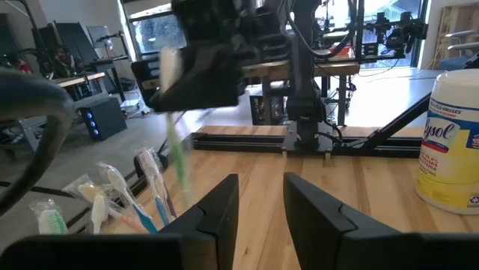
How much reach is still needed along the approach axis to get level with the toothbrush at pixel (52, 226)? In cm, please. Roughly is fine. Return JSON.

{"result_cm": 10}

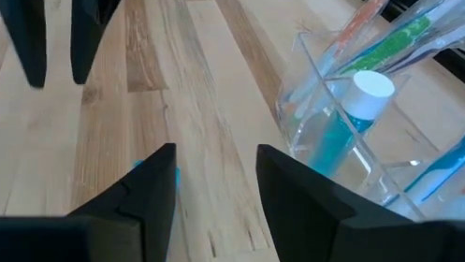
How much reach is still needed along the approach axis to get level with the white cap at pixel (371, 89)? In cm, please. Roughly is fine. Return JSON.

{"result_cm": 7}

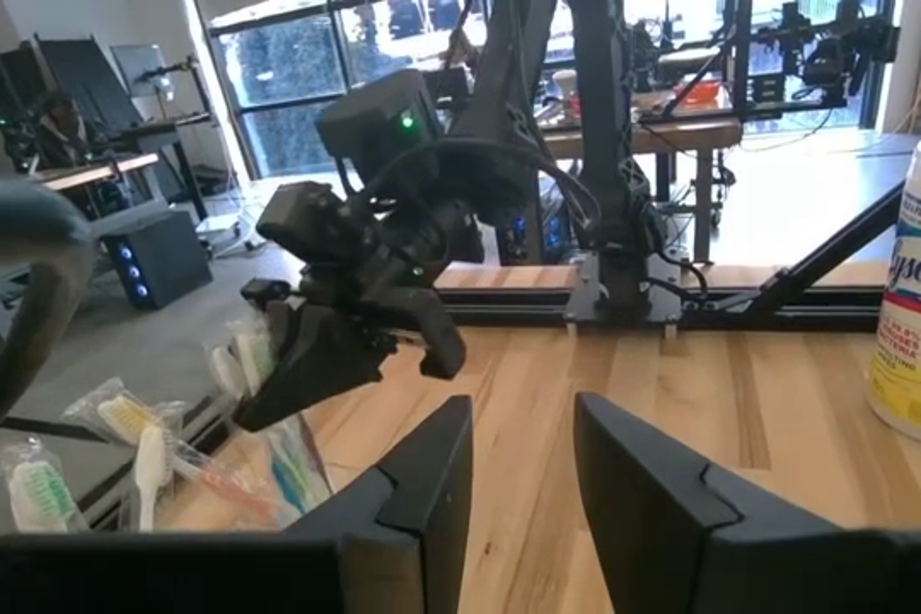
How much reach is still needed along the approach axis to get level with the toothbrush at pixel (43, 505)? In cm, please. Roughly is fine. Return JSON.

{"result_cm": 11}

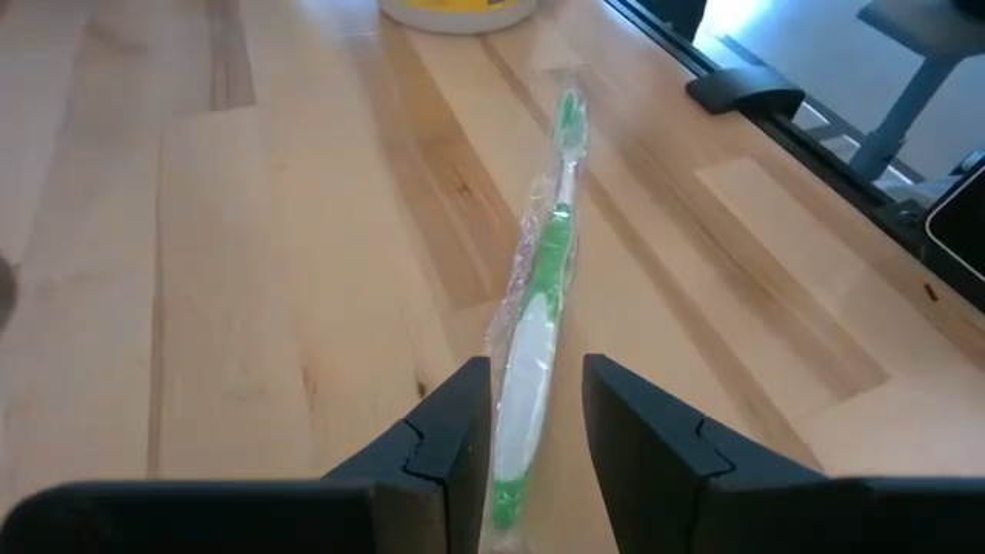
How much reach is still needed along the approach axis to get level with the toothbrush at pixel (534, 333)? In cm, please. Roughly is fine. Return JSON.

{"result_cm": 5}

